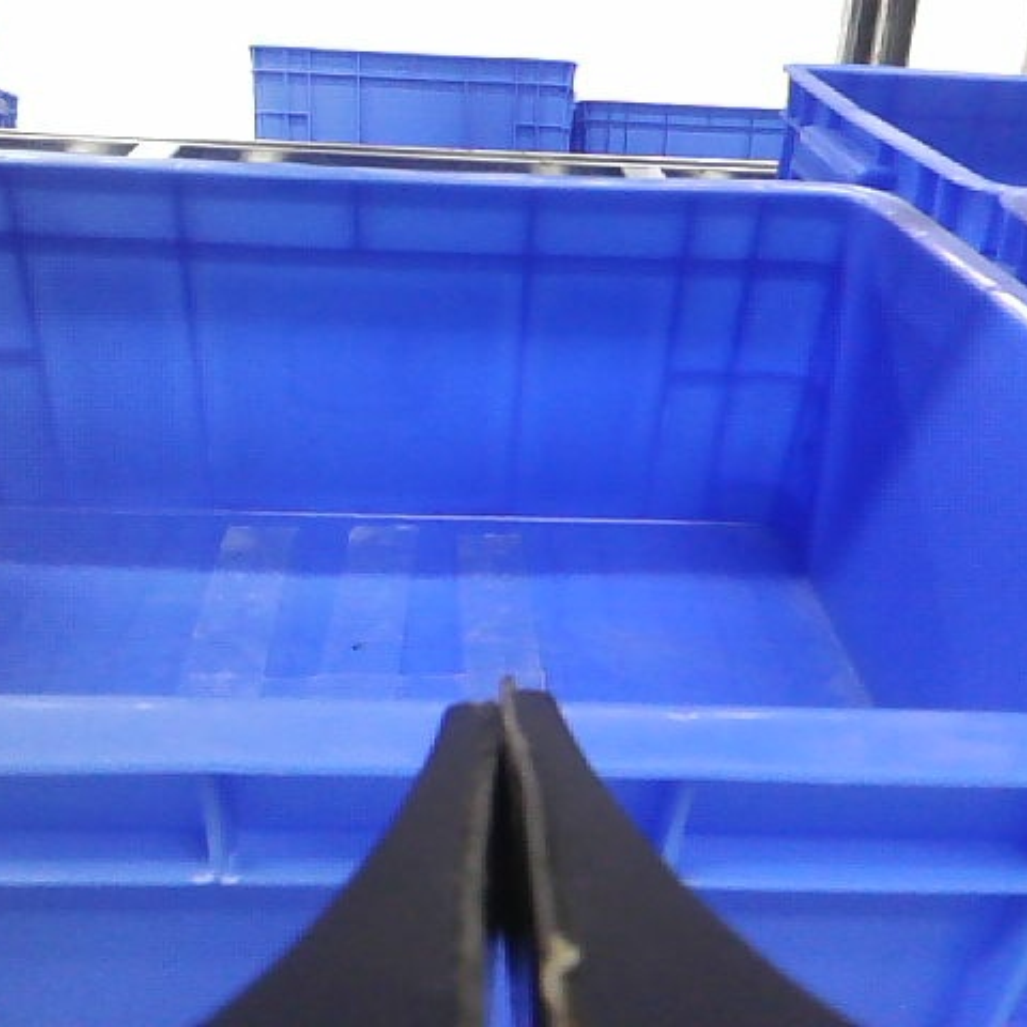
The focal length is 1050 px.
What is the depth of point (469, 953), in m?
0.069
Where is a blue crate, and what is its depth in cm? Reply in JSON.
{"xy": [313, 95], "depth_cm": 141.4}
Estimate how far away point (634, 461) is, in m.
0.483
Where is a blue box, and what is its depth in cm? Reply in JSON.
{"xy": [210, 471], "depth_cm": 47.7}
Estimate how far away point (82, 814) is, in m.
0.159
